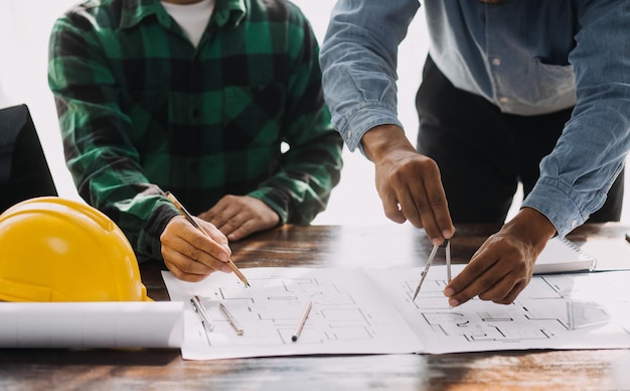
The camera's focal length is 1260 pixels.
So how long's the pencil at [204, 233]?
0.5 ft
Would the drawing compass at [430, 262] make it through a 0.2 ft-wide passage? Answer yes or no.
Yes
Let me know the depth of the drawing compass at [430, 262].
5.5 ft
